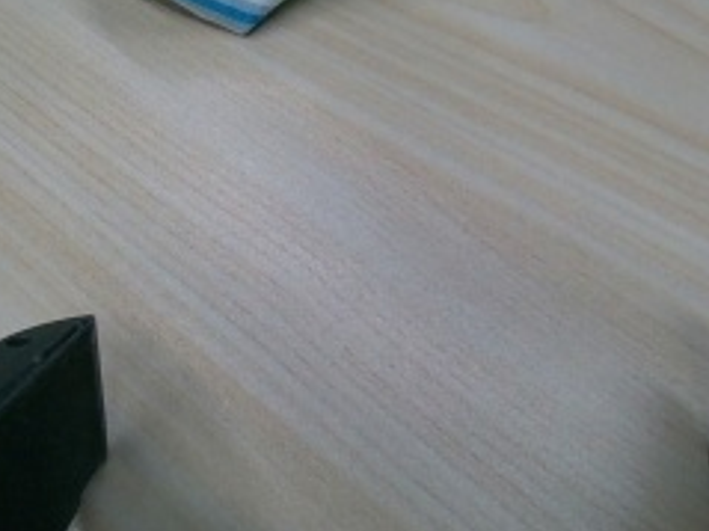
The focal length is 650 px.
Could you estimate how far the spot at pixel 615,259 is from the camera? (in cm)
The spot at pixel 615,259 sits about 11.5 centimetres away.

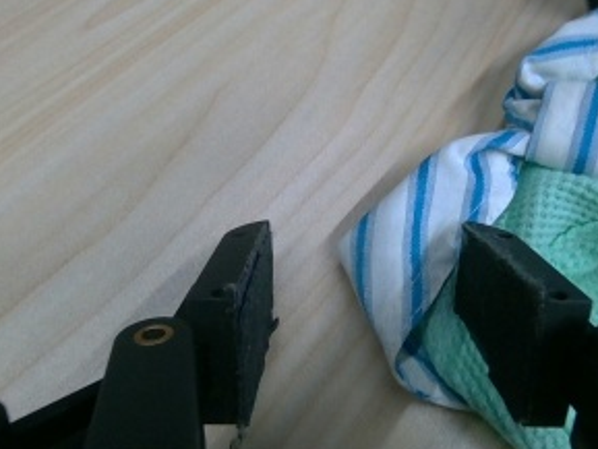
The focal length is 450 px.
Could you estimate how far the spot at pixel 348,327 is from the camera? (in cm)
The spot at pixel 348,327 sits about 11.0 centimetres away.

